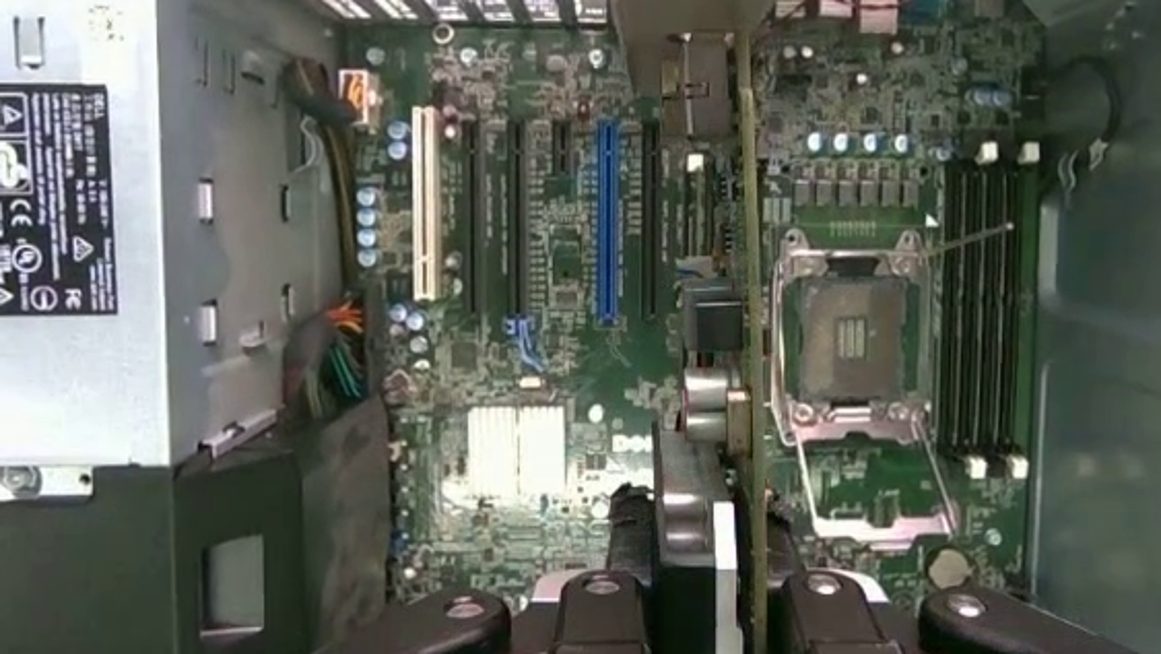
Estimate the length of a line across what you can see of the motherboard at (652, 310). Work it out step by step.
Real size ~ 30.7 cm
Edges: (383, 325), (1031, 289)
Size in pixels = sqrt((1031 - 383)**2 + (325 - 289)**2) = 649 px
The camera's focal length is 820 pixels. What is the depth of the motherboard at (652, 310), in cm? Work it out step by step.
Distance = focal length * real size / size in pixels = 820 * 30.7 / 649 = 38.8 cm
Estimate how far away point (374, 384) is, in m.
0.361
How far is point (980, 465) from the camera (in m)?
0.377
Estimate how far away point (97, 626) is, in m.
0.231
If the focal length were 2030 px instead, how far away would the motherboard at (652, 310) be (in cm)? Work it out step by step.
Distance = focal length * real size / size in pixels = 2030 * 30.7 / 649 = 96.0 cm
